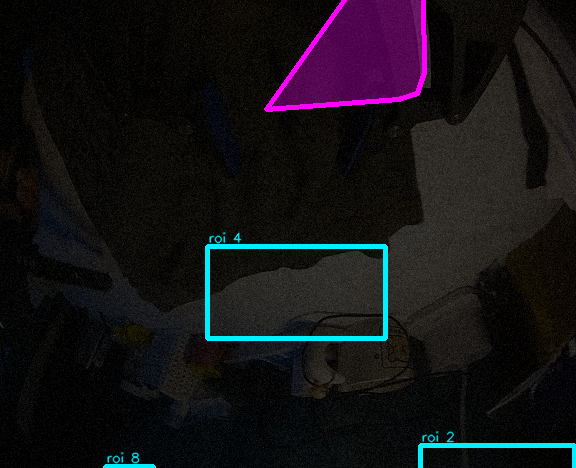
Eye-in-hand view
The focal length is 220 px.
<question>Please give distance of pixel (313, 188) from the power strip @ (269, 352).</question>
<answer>24.2 centimeters</answer>
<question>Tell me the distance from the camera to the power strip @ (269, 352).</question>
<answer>26.7 centimeters</answer>
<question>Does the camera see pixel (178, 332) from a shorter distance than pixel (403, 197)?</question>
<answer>No</answer>
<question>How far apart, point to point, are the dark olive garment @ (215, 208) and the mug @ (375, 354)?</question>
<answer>21.6 centimeters</answer>
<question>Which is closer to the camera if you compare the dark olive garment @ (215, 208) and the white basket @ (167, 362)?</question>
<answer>The dark olive garment</answer>
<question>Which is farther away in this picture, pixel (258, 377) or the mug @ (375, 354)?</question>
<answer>Pixel (258, 377)</answer>
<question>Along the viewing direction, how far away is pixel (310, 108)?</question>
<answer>9.7 centimeters</answer>
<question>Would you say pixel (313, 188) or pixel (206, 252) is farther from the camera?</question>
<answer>Pixel (206, 252)</answer>
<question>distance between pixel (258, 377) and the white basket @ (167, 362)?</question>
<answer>14.7 centimeters</answer>
